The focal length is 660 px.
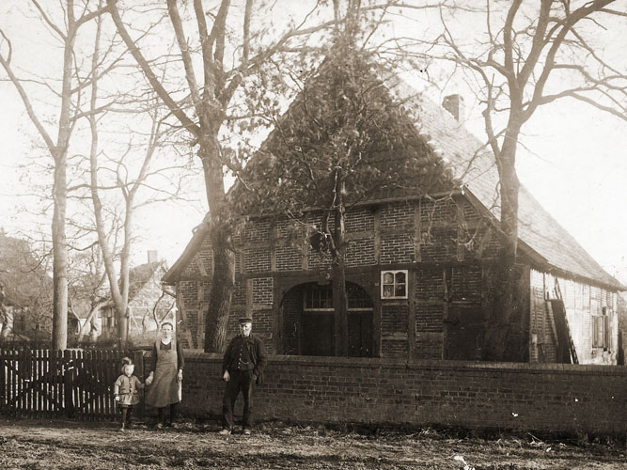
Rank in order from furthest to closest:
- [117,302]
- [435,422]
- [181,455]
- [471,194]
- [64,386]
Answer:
[117,302], [471,194], [64,386], [435,422], [181,455]

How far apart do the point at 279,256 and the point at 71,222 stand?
10369 millimetres

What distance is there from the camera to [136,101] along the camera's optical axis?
12703mm

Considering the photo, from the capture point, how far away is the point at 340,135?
10.8 meters

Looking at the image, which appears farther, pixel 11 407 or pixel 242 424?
pixel 11 407

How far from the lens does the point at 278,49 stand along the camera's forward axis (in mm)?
11837

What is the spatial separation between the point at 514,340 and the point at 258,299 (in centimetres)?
629

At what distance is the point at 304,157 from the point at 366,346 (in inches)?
239

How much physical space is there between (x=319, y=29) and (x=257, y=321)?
23.8 feet

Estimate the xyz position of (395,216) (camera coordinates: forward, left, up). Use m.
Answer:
(14.79, -1.83, 0.41)

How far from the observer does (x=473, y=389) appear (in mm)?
9417

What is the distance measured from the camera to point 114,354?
36.1 feet

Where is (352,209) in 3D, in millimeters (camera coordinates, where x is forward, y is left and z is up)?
(15256, -914, 598)

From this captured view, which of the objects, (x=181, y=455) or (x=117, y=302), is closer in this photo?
(x=181, y=455)

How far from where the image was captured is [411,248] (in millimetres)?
14566

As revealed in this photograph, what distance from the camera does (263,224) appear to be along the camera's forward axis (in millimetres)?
16471

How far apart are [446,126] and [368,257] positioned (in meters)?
6.34

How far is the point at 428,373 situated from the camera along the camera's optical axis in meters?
9.65

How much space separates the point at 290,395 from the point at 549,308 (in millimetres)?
7541

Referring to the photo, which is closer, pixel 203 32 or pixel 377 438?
pixel 377 438

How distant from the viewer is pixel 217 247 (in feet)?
40.4

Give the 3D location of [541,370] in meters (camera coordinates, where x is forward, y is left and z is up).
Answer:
(9.15, -3.17, -1.89)

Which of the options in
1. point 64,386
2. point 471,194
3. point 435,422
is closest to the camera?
point 435,422
